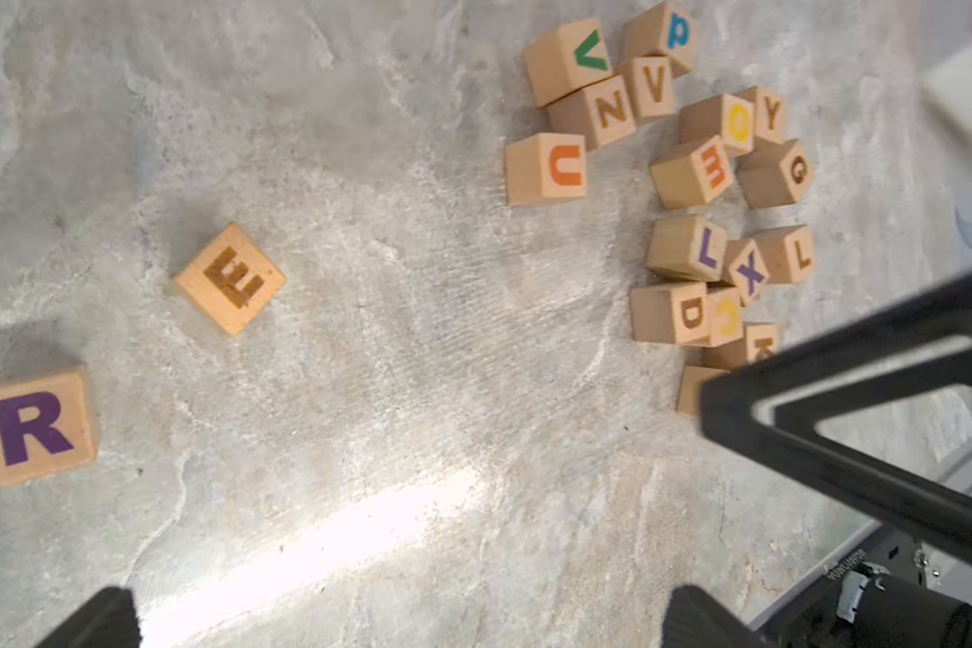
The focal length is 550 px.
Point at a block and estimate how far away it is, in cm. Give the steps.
Location: (231, 278)
Opposite edges: (202, 250), (261, 309)
Span in pixels = sqrt((261 - 202)**2 + (309 - 250)**2) = 83 px
Real span ~ 2.9 cm
Depth = focal length * real span / span in pixels = 550 * 2.9 / 83 = 19.2 cm
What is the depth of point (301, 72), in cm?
24.8
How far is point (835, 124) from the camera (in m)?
0.435
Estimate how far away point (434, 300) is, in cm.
27.7
